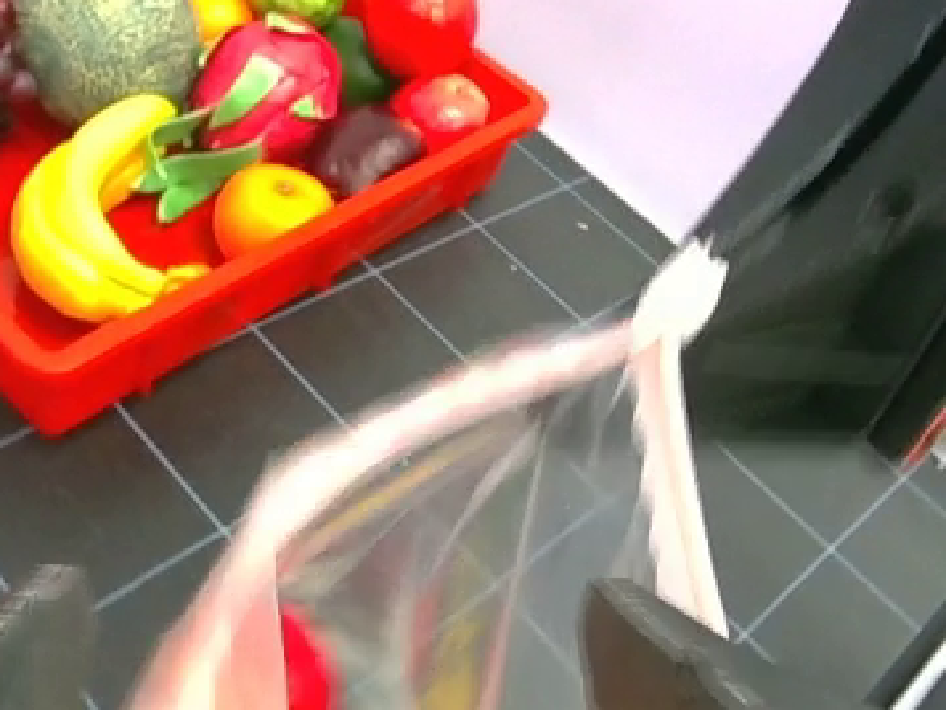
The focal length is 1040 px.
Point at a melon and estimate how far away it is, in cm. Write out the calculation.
Location: (107, 27)
Opposite edges: (21, 40), (193, 10)
Size in pixels = sqrt((193 - 21)^2 + (40 - 10)^2) = 175 px
Physical size ≈ 10.6 cm
Distance from the camera = focal length * physical size / size in pixels = 1040 * 10.6 / 175 = 63.0 cm
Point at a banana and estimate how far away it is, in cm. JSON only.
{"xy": [78, 266], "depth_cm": 55.0}
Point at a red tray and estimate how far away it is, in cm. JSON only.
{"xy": [19, 340], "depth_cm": 48.7}
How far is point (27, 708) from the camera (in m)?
0.12
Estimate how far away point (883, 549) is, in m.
0.66
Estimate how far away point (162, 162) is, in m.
0.65
